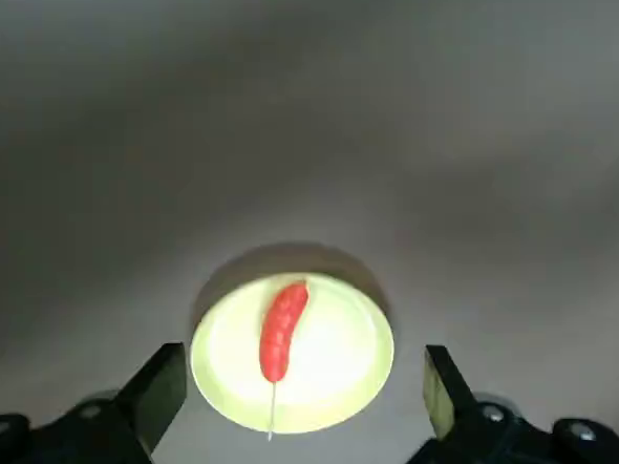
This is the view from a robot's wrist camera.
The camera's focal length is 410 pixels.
So is the small red-orange sausage left of the fingers, or right of them?
left
Estimate the left/right move needed to align the gripper with the round pale-yellow plate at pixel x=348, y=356. Answer in centimetres.
2.4 right
Does the robot need to move its hand up or down, as its camera sees things, to point at the round pale-yellow plate?
down
